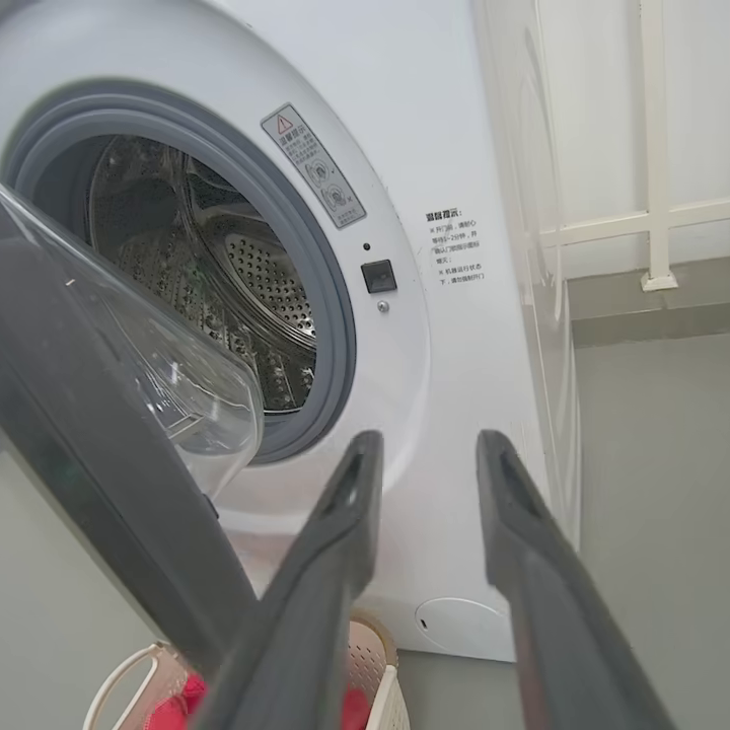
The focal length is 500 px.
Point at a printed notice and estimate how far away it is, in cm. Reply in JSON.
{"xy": [286, 128], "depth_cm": 30.0}
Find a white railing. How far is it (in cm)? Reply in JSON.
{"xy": [664, 216], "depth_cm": 95.8}
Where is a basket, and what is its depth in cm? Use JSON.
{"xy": [371, 650], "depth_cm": 45.5}
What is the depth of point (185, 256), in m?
0.68
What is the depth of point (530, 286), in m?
0.32
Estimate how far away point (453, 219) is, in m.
0.28
